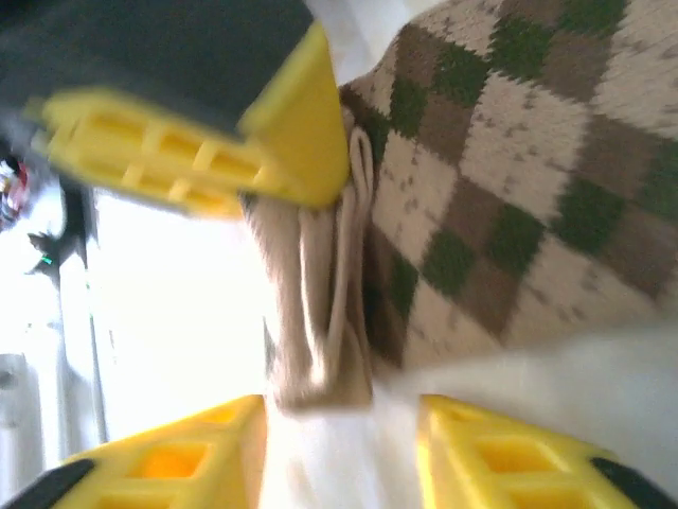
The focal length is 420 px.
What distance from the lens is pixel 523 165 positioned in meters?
0.087

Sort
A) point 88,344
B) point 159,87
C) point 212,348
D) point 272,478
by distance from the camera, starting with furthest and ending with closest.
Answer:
point 88,344 → point 212,348 → point 272,478 → point 159,87

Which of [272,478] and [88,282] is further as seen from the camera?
[88,282]

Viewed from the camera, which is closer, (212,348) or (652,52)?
(652,52)

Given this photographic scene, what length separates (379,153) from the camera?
4.25 inches

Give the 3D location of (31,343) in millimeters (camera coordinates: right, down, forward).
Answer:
(-174, 47, 233)

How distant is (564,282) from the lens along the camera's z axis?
0.267 feet

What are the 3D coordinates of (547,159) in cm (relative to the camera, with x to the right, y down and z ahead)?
(4.2, -2.0, 8.5)

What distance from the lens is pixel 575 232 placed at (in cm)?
8.1

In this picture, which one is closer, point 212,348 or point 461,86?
point 461,86

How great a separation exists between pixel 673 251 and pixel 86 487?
0.328 ft

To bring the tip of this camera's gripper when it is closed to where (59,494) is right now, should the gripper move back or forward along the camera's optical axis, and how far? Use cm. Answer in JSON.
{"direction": "back", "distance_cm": 3.7}

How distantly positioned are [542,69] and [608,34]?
0.012 metres

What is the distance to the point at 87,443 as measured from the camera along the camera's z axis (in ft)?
0.632

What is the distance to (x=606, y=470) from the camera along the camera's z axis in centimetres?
6.1

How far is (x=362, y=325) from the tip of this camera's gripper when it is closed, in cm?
2.3

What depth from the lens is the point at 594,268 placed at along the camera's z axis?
7.9 centimetres

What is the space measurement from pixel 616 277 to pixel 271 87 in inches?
2.90

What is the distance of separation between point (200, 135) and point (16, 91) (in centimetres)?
3.0

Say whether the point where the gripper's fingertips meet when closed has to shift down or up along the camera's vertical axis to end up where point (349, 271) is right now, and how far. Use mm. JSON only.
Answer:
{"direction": "up", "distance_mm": 32}

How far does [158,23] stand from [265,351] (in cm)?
9.6

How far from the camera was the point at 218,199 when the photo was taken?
0.355ft

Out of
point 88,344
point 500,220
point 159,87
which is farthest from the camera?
point 88,344

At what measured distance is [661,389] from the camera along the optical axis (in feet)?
0.252

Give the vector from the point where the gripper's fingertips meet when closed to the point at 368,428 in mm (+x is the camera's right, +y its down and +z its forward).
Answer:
(7, 10, 17)

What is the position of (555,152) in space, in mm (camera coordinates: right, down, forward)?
(44, -22, 84)
